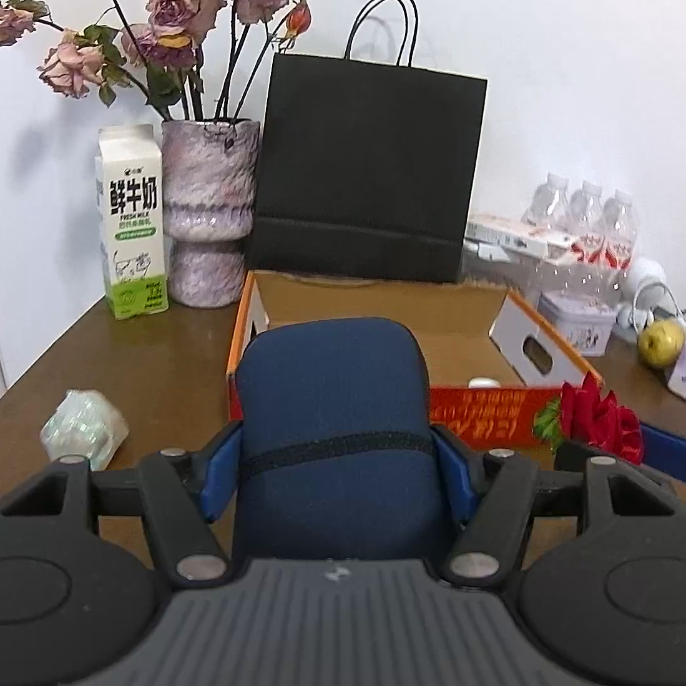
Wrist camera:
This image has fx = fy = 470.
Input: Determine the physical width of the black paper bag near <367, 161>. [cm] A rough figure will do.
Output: Around 25 cm across.
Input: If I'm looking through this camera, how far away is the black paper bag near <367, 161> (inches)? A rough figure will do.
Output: It's 20 in away.
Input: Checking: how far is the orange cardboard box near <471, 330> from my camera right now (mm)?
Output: The camera is 593 mm from the orange cardboard box near <471, 330>.
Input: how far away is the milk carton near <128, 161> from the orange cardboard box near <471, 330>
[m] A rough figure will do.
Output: About 0.47 m.
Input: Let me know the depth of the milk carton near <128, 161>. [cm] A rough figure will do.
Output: About 47 cm from the camera.
